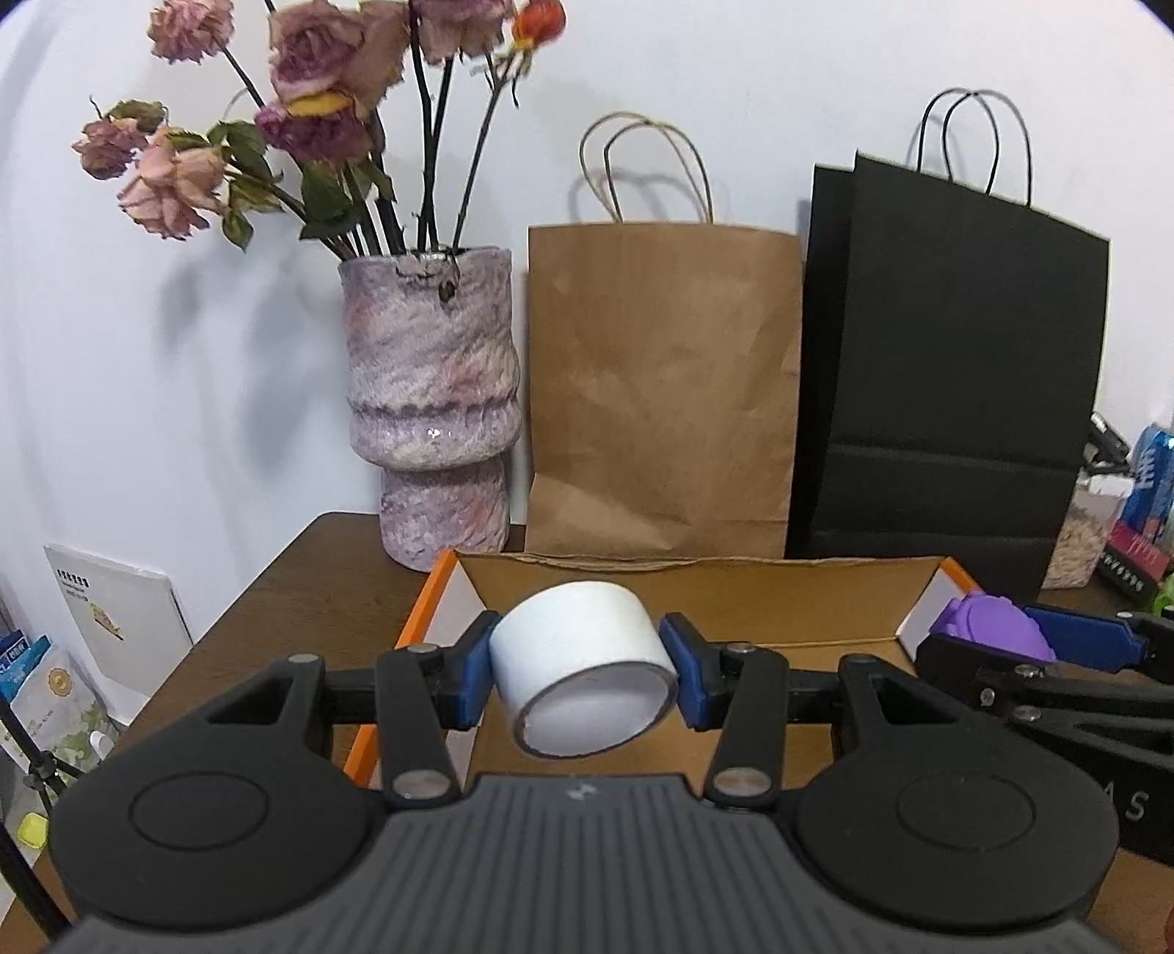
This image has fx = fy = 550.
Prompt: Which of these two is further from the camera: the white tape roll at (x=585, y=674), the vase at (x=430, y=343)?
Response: The vase is more distant.

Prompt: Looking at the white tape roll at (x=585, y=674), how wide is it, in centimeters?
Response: roughly 3.9 cm

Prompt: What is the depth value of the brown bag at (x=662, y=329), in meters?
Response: About 0.374 m.

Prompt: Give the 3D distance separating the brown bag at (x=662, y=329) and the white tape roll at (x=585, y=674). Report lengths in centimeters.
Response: Just about 30.9 cm.

